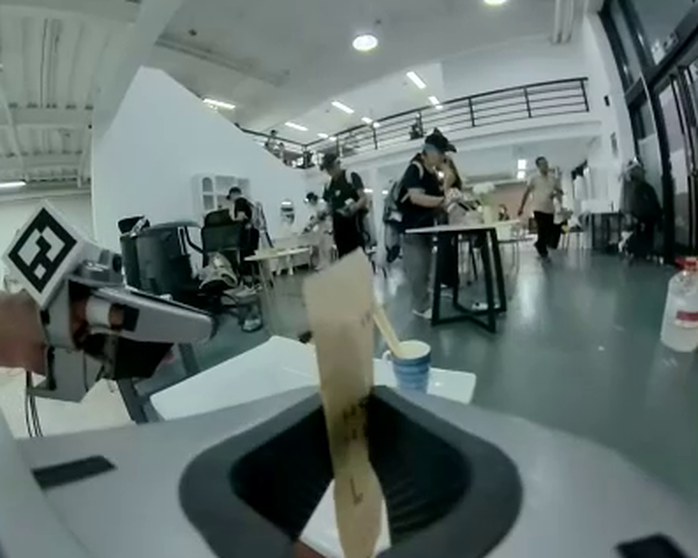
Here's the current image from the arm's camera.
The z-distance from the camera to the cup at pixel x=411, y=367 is 1.5ft.
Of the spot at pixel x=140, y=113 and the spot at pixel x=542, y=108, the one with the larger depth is the spot at pixel x=542, y=108.
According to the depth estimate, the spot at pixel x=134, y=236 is 7.5ft from the camera.
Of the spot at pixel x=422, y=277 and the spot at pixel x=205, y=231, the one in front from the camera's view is the spot at pixel x=422, y=277.
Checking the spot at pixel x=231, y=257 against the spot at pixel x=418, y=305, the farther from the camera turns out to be the spot at pixel x=231, y=257.
